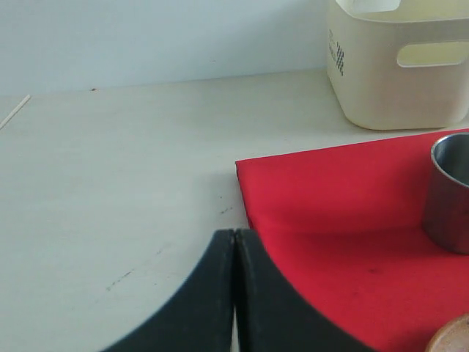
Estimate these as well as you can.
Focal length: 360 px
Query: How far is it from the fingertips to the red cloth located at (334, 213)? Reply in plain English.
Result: I estimate 24.9 centimetres.
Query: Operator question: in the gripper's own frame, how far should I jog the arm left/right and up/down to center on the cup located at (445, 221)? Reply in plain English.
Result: The in-plane displacement from the gripper axis to the cup located at (445, 221) amounts to 17.1 centimetres to the right and 8.0 centimetres down.
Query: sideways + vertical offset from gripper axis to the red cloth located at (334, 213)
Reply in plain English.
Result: It's 9.6 centimetres to the right and 9.9 centimetres down.
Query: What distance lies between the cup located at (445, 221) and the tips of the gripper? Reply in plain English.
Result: That's about 24.7 centimetres.
